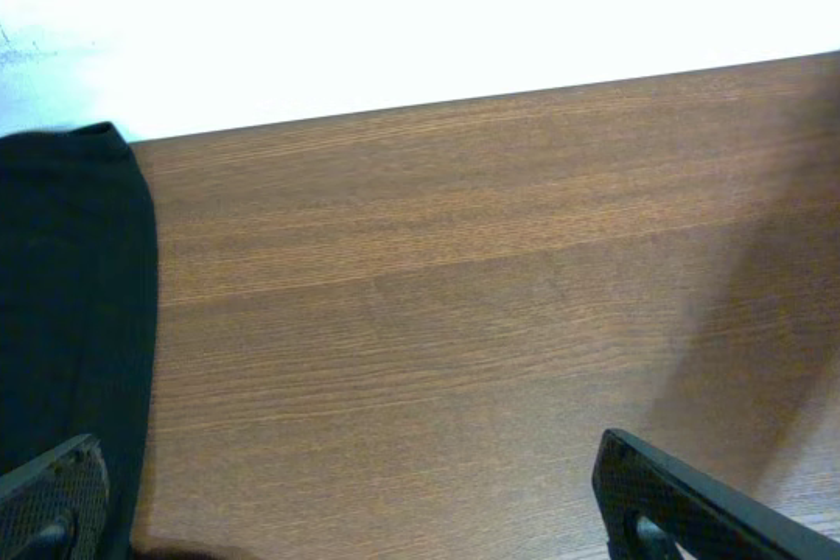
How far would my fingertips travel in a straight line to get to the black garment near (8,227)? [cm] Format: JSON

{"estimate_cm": 42.9}

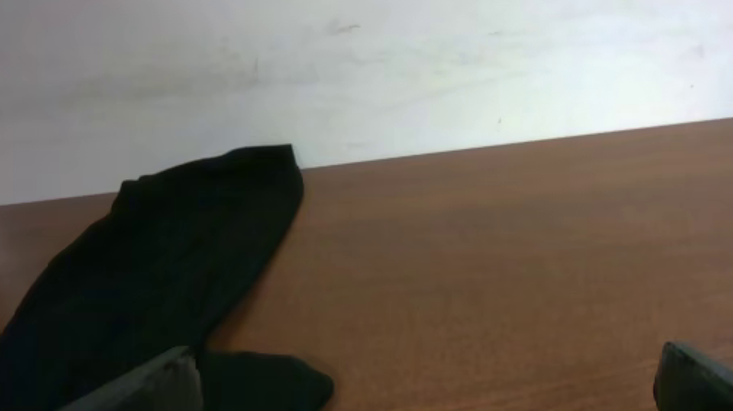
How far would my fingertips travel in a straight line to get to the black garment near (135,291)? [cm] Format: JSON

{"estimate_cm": 38.9}

